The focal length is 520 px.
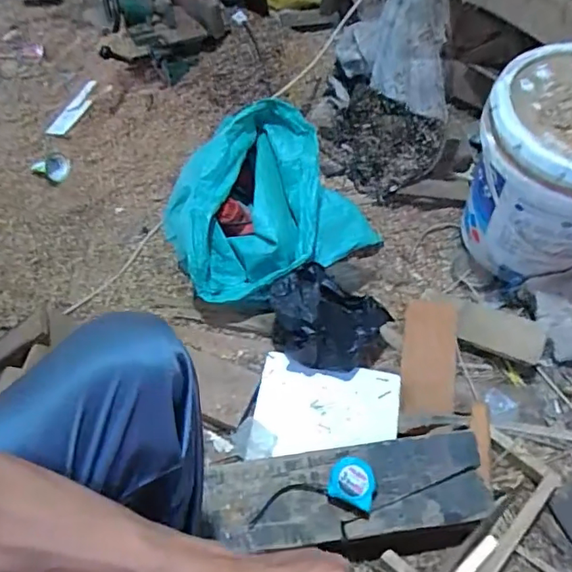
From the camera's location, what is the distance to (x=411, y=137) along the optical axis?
118.9 centimetres

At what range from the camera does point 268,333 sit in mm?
956

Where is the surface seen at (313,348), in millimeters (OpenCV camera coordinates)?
(43, 96, 805)

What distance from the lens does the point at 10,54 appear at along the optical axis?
1.66 m

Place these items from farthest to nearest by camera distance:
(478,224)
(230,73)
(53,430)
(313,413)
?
(230,73), (478,224), (313,413), (53,430)

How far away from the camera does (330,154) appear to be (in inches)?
48.81

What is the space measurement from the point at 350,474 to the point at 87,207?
0.87 metres

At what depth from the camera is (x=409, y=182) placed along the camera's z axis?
1.15m

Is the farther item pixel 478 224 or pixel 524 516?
pixel 478 224

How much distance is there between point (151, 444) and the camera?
0.42 metres

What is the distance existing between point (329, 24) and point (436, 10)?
56.0 cm

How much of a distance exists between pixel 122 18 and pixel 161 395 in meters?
1.35

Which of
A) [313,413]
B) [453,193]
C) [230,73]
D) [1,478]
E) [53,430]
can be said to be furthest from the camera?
[230,73]

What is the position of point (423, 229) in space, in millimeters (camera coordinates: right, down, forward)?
(301, -123, 1143)

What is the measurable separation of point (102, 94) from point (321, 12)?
727 mm

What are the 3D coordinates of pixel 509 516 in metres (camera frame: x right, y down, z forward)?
(0.314, 0.323, 0.750)

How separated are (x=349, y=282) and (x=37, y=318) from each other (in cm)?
56.6

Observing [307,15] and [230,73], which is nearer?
[230,73]

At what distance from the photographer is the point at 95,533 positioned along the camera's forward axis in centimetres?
34.3

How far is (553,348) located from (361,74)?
774 millimetres

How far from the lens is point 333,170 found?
1237 mm

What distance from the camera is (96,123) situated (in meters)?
1.35

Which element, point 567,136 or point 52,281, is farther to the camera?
point 52,281
